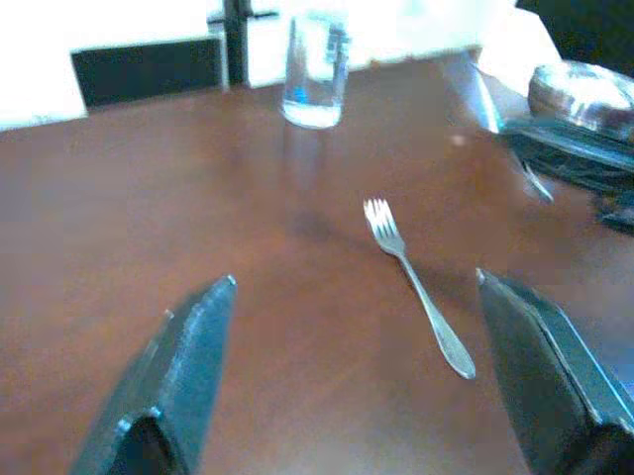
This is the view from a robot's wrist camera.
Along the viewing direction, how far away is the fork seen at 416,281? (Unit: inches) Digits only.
12
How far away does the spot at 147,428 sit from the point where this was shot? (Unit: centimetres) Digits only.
6
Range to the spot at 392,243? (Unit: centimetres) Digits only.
35
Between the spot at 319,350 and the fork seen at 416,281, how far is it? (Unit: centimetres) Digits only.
10
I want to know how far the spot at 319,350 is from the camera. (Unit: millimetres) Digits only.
262
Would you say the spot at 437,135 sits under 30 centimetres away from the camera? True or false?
False
